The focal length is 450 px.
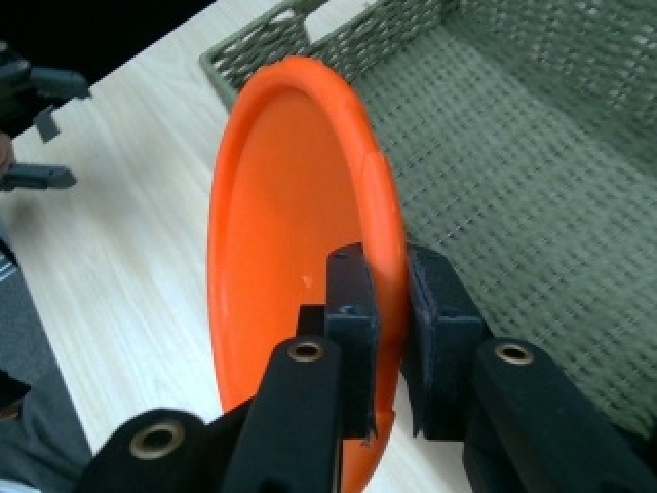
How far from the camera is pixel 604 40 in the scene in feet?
1.081

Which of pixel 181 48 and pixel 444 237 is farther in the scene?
pixel 181 48

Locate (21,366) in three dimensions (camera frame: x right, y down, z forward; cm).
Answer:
(-87.8, 34.4, 128.7)

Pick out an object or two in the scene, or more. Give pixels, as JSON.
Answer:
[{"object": "orange plate", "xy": [284, 247]}]

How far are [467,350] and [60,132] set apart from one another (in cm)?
57.5

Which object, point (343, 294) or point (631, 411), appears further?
point (631, 411)

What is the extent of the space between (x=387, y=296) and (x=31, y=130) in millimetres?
592

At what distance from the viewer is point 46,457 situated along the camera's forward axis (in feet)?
1.439

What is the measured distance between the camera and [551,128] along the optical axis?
0.370 m

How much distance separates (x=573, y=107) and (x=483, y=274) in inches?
6.71

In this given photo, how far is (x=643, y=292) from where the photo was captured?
0.304 meters

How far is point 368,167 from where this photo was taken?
0.306 feet

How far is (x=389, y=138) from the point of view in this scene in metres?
0.403

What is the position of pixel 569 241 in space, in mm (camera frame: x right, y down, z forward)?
(181, -4, 330)

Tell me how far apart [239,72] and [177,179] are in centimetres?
14.0

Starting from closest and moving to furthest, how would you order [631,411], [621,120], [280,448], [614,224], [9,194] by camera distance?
[280,448] → [631,411] → [614,224] → [621,120] → [9,194]

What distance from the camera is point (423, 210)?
36.7cm

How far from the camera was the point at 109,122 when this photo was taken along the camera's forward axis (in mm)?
506
